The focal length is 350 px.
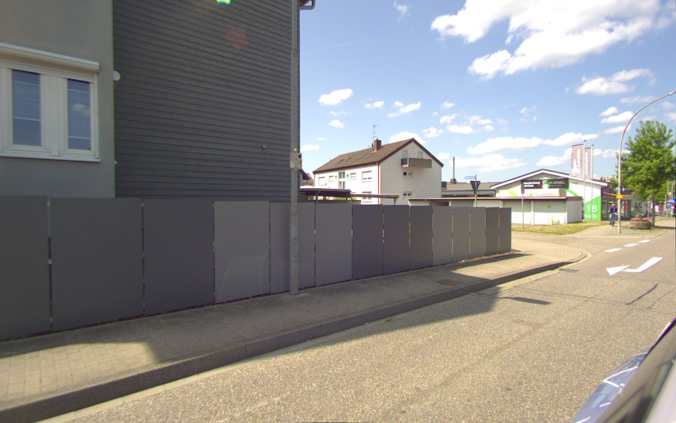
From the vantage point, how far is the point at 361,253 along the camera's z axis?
6859 millimetres

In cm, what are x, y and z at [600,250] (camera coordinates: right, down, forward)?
(983, 152, 1287)

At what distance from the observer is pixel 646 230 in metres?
22.4

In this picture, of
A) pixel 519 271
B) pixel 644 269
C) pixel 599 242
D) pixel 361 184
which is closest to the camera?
pixel 519 271

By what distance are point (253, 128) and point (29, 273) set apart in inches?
221

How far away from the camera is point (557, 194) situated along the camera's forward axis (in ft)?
119

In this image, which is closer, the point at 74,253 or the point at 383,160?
the point at 74,253

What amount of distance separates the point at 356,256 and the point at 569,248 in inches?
413

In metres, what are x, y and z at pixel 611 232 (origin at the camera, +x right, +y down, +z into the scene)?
(16.49, 1.42, 20.74)

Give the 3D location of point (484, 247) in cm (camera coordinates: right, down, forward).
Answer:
(439, 111, 1012)

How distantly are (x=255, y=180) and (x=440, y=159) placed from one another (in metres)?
45.9

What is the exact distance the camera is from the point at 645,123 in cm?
2865

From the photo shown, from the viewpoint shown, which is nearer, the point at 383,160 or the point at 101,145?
the point at 101,145

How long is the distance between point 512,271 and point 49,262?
27.4 feet

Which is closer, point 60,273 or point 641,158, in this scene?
point 60,273

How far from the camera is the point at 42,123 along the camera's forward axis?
16.9 feet

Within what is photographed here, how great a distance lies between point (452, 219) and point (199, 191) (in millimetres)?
6183

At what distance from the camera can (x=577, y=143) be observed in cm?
3179

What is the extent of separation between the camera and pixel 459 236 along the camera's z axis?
9.22 metres

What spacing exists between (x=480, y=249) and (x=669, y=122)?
28.6 m

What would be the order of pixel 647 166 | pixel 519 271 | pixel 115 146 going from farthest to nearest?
pixel 647 166
pixel 519 271
pixel 115 146

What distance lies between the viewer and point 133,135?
692 centimetres

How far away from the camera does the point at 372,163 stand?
47.6m
